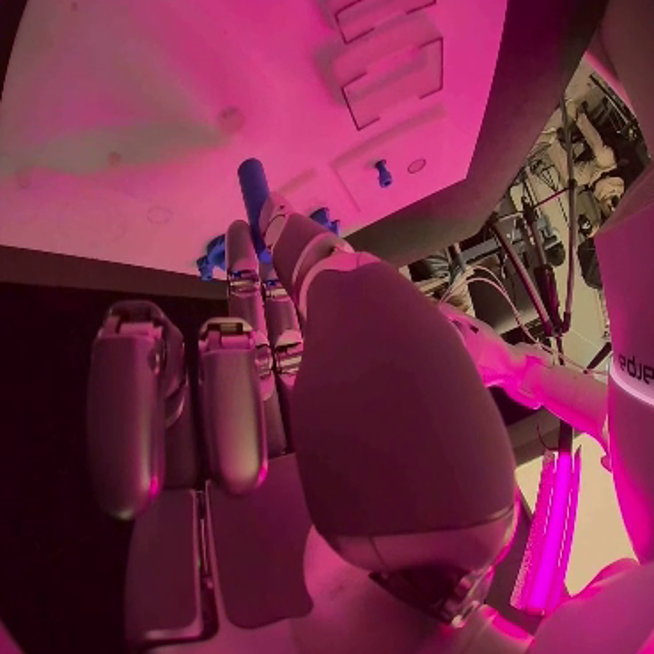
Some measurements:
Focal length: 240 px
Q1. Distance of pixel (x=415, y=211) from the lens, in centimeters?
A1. The estimated depth of pixel (x=415, y=211) from the camera is 36.2cm.

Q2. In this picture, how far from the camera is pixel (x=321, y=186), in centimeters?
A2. The distance from the camera to pixel (x=321, y=186) is 22.3cm.

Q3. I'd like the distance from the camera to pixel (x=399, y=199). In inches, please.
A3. The estimated depth of pixel (x=399, y=199) from the camera is 11.7in.

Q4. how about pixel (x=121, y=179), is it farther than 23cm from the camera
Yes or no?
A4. No.

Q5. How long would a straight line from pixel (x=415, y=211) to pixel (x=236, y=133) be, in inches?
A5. The distance separating pixel (x=415, y=211) and pixel (x=236, y=133) is roughly 12.3in.

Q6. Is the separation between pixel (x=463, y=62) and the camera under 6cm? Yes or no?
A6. No.

